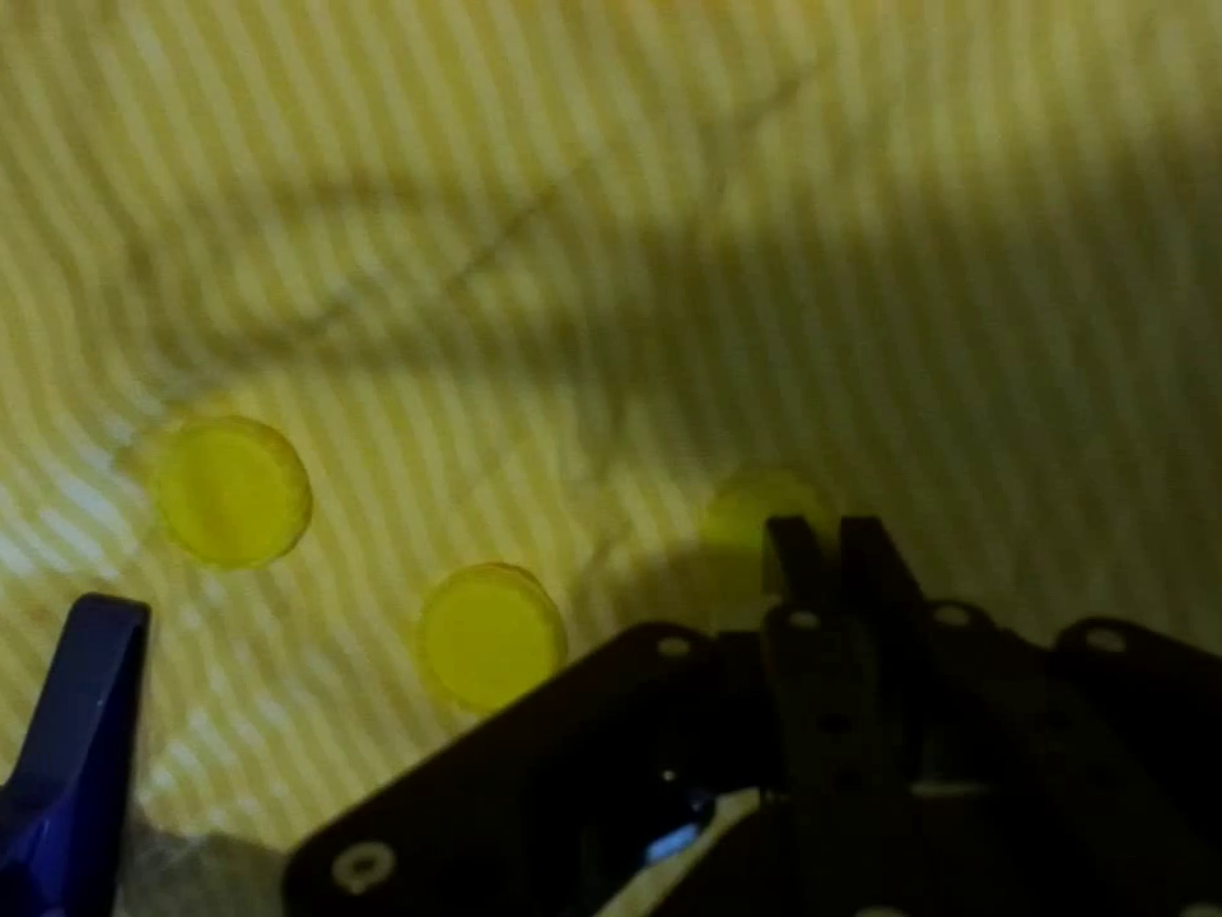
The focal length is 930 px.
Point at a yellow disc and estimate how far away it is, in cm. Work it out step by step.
Position in the image: (231, 475)
Opposite edges: (197, 421), (268, 562)
Apparent size = √((268 - 197)² + (562 - 421)²) = 158 px
Physical size ≈ 3.3 cm
Distance from the camera = focal length · physical size / apparent size = 930 · 3.3 / 158 = 19.4 cm
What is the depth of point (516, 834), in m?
0.090
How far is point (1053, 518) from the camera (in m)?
0.177
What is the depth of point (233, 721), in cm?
21.2
